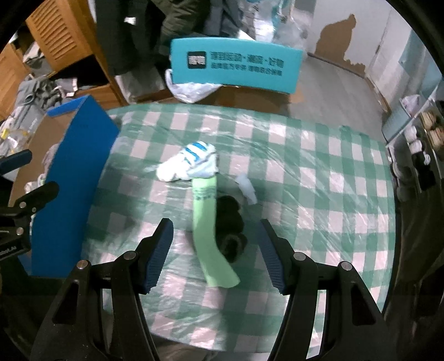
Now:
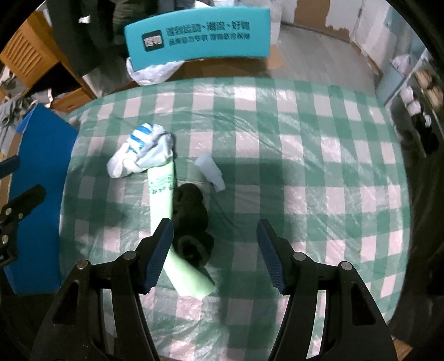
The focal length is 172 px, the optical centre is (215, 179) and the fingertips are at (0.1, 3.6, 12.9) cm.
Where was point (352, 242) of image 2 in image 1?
[345, 254]
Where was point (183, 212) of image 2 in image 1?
[226, 217]
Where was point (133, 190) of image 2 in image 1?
[175, 194]
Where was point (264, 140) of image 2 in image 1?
[287, 169]
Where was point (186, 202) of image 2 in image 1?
[228, 210]
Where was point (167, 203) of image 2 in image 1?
[212, 209]
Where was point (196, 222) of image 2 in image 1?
[234, 225]
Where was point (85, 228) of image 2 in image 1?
[121, 221]
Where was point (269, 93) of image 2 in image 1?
[295, 132]
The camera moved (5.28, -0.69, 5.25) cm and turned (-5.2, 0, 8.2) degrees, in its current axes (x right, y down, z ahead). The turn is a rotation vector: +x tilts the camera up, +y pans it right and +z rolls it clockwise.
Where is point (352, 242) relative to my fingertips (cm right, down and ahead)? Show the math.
In image 1: (345, 254)
Lens distortion: too large to triangulate
Estimated depth ≈ 15.9 cm
Right of the camera ≈ 17.9 cm
Down from the camera ≈ 8.2 cm
Offset = (right, down, depth) - fingertips = (17.9, 8.2, 15.9) - (0.1, 3.6, 12.9) = (17.8, 4.6, 3.0) cm
If I closed now, would that point be between the fingertips? no
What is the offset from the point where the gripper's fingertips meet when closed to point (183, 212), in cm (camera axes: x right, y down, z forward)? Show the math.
In image 1: (226, 217)
Lens distortion: small
Corrected for the turn = (226, 217) rotated by (5.2, 0, -8.2) degrees = (230, 199)
Shift in x = 230 - 183 = 47 px
Pixels from centre = 230 - 215 = 15 px
Depth = (focal length · move right - pixels from centre · move ahead) / shift = (172 · 5.28 - 15 · 5.25) / 47 = (908.16 - 78.75) / 47 = 829.41 / 47 = 17.6 cm
Right of the camera = (x - centre x) · depth / focal length = (183 - 215) · 17.6 / 172 = -3.3 cm
Down from the camera = (y - centre y) · depth / focal length = (212 - 179) · 17.6 / 172 = 3.4 cm
Offset = (right, down, depth) - fingertips = (-3.3, 3.4, 17.6) - (0.1, 3.6, 12.9) = (-3.4, -0.2, 4.7) cm
If I closed now, would that point be between the fingertips? no
